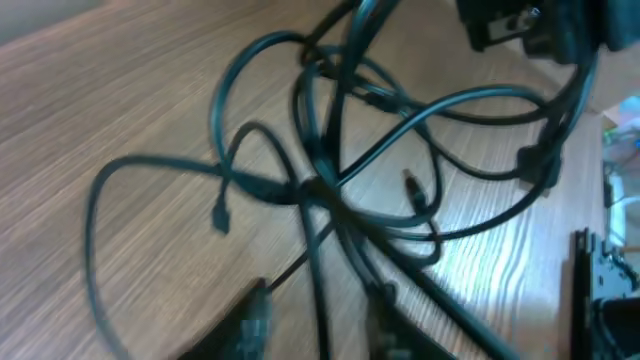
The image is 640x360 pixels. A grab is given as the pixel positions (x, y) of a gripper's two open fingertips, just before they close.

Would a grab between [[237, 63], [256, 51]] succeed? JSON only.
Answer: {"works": false, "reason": "too_narrow"}

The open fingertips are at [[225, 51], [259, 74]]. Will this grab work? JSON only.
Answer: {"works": true}

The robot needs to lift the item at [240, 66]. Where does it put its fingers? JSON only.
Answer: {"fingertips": [[218, 68], [244, 83]]}

